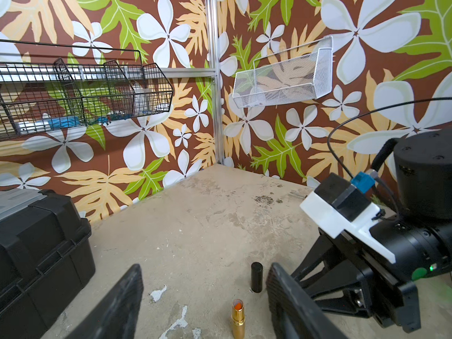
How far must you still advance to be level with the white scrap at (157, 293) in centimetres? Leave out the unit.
15.0
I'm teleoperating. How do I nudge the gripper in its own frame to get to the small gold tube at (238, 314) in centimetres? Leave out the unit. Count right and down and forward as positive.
[4.2, 19.8, 8.3]
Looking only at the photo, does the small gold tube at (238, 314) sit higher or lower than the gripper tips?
lower
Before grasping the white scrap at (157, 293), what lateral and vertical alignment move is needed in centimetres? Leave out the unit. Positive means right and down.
[-9.2, 26.4]
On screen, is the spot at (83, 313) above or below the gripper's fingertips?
below
